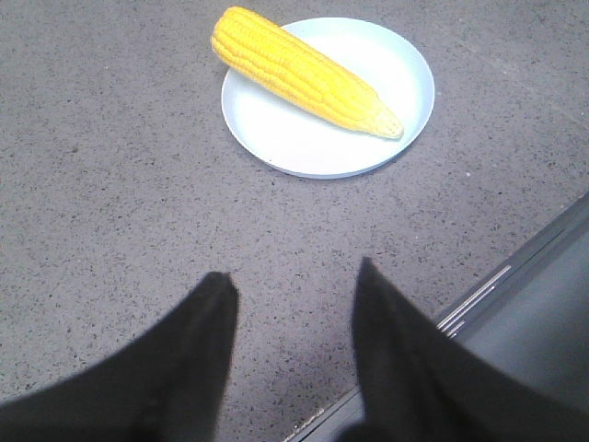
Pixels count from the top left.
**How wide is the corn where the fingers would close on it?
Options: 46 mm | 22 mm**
46 mm

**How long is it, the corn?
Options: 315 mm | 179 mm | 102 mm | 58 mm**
179 mm

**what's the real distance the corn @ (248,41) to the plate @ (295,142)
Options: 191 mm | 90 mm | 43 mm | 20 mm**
90 mm

